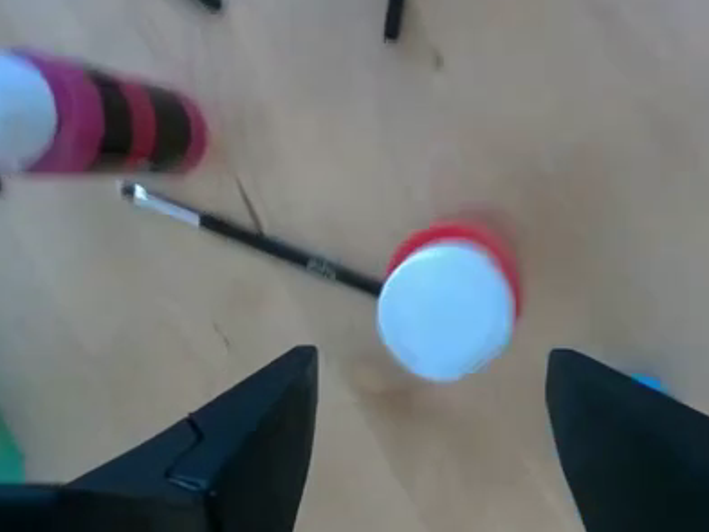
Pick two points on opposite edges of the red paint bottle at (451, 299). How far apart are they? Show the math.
Physical span ≈ 2.7 cm
Opposite edges: (385, 279), (516, 320)
Span in pixels = sqrt((516 - 385)^2 + (320 - 279)^2) = 137 px
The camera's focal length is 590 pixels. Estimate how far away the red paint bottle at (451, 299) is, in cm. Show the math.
Depth = focal length * physical span / span in pixels = 590 * 2.7 / 137 = 11.6 cm
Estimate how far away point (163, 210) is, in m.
0.227
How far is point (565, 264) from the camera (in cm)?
20.6
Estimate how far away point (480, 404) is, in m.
0.220
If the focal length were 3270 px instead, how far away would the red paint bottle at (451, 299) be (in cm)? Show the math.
Depth = focal length * physical span / span in pixels = 3270 * 2.7 / 137 = 64.4 cm
